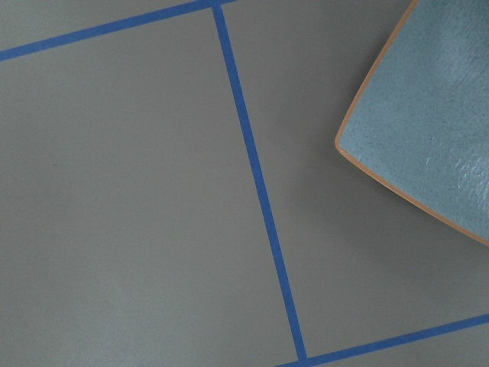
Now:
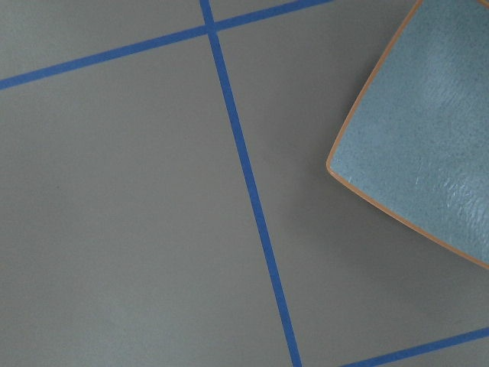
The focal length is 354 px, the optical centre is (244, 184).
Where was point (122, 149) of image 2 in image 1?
[122, 127]
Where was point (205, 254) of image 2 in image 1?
[208, 237]
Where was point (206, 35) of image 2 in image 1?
[210, 8]
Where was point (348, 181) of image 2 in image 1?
[357, 160]
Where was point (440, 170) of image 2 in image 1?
[451, 150]
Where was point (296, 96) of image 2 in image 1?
[303, 74]
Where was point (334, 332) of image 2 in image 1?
[338, 316]
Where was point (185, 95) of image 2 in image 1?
[187, 71]
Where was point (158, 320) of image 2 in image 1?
[158, 303]
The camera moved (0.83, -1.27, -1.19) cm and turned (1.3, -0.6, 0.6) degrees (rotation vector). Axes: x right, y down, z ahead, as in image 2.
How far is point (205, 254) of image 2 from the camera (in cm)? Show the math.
Match in image 1: (208, 237)
Lens distortion: small
Corrected for the turn = (208, 237) rotated by (-1.3, 0.6, -0.6) degrees = (212, 246)
Disparity in y = 246 − 254 = -8 px, too small to triangulate
Depth by eye ≈ 39.8 cm
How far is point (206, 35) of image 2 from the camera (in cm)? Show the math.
Match in image 1: (210, 8)
Lens distortion: small
Corrected for the turn = (210, 8) rotated by (-1.3, 0.6, -0.6) degrees = (212, 18)
Disparity in y = 18 − 35 = -17 px
Pixels from centre = 18 − 184 = -166 px
Depth = (focal length × move down − pixels from centre × move ahead) / disparity = (354 × (-1.27) − (-166) × (-1.19)) / (-17) = (-449.58 − 197.54) / (-17) = -647.12 / (-17) = 38.1 cm
